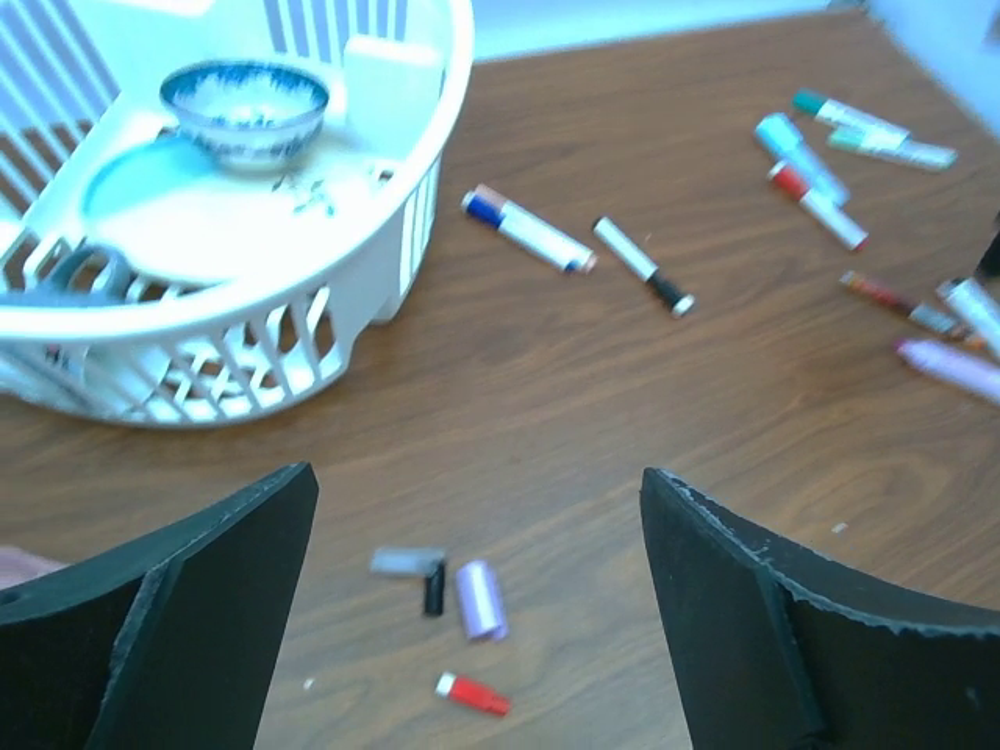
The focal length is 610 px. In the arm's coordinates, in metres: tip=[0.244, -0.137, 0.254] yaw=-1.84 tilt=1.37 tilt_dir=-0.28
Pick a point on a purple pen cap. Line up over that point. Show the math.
Purple pen cap: at (480, 605)
Spot straight below the gripper: (465, 626)
Offset right in the image ≈ 0.009 m
Offset up in the image ≈ 0.010 m
Image right, in the arm's axes = (cos(yaw), sin(yaw)) = (cos(-1.84), sin(-1.84)) = (-0.266, -0.964)
Image up, in the arm's axes = (-sin(yaw), cos(yaw)) = (0.964, -0.266)
Move = offset right · image right + offset up · image up = 0.009 · (-0.266, -0.964) + 0.010 · (0.964, -0.266) = (0.007, -0.011) m
New position = tip + move = (0.244, -0.137) + (0.007, -0.011) = (0.251, -0.148) m
Distance to move = √(0.007² + (-0.011)²) = 0.013 m
Lined up before moving (within 0.02 m)? 0.013 < 0.02, so yes
